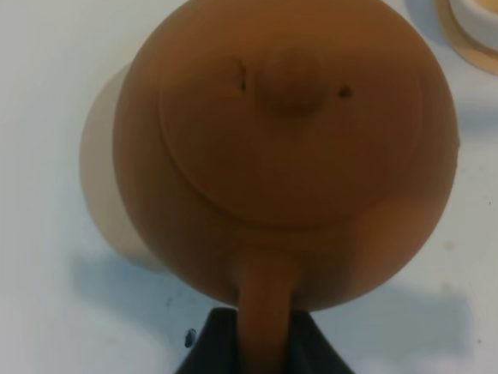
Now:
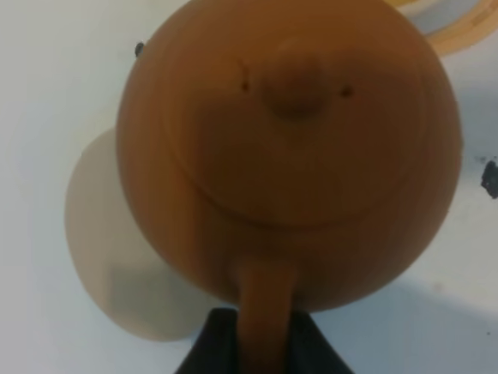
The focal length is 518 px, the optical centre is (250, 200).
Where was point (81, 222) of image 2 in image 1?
[99, 136]
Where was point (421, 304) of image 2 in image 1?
[425, 299]
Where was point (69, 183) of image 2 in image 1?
[97, 93]
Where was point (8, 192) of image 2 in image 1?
[23, 85]
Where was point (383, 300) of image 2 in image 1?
[390, 287]
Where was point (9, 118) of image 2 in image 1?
[49, 11]
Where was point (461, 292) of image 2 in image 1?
[467, 297]
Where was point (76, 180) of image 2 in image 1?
[107, 93]
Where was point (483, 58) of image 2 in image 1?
out of view
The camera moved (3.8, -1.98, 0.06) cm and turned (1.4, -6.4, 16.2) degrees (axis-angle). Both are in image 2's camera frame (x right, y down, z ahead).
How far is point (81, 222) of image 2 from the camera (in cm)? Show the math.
Match in image 1: (99, 136)
Lens distortion: small
With the camera's turn undone = (99, 136) rotated by (-1.4, 6.4, -16.2) degrees = (150, 186)
Shift in x = 150 - 81 = 69 px
Pixels from centre = 150 - 250 = -100 px
Depth = (focal length × move right - pixels from centre × move ahead) / shift = (518 × 3.8 - (-100) × 0.06) / 69 = (1968.4 - (-6)) / 69 = 1974.4 / 69 = 28.6 cm
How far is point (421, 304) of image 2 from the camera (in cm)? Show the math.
Match in image 1: (425, 299)
Lens distortion: small
With the camera's turn undone = (425, 299) rotated by (-1.4, 6.4, -16.2) degrees = (516, 253)
Shift in x = 516 - 421 = 95 px
Pixels from centre = 516 - 250 = 266 px
Depth = (focal length × move right - pixels from centre × move ahead) / shift = (518 × 3.8 - 266 × 0.06) / 95 = (1968.4 - 15.96) / 95 = 1952.44 / 95 = 20.6 cm
